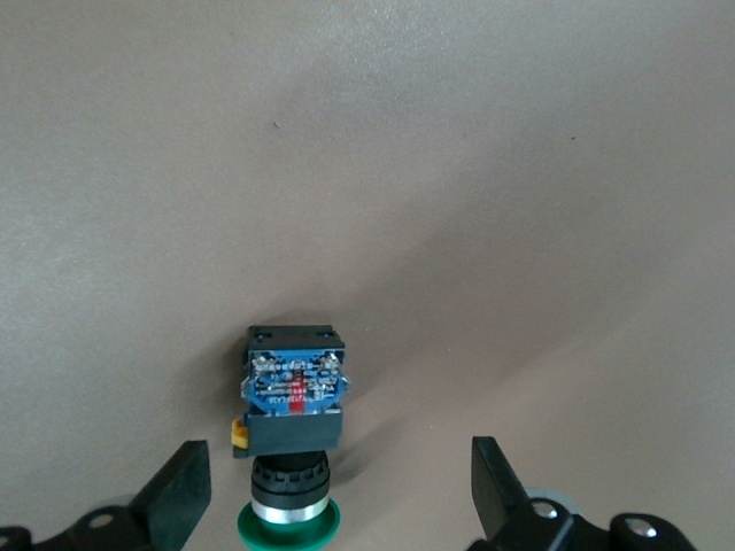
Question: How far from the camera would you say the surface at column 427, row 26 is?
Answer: 16.6 centimeters

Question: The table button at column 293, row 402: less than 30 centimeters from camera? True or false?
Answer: True

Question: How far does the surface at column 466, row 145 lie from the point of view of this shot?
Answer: 17.8 centimeters

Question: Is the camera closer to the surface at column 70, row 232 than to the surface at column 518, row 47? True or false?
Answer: True

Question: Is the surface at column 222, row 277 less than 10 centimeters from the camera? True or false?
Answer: False

